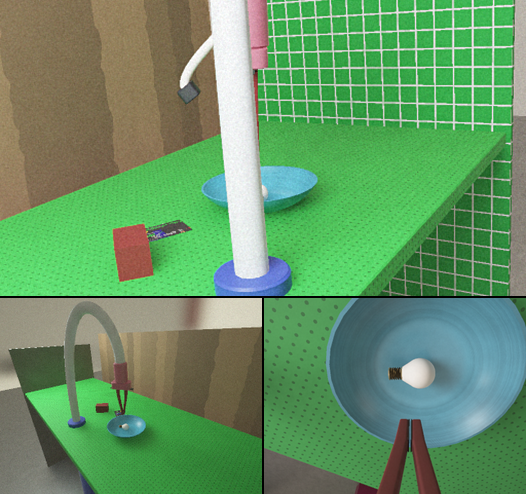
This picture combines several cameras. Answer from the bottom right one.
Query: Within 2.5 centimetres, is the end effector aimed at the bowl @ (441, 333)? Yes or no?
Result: No.
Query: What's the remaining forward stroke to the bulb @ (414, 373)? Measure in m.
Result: About 0.062 metres along the axis.
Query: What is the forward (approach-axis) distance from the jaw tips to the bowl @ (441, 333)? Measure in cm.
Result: 9.1 centimetres or so.
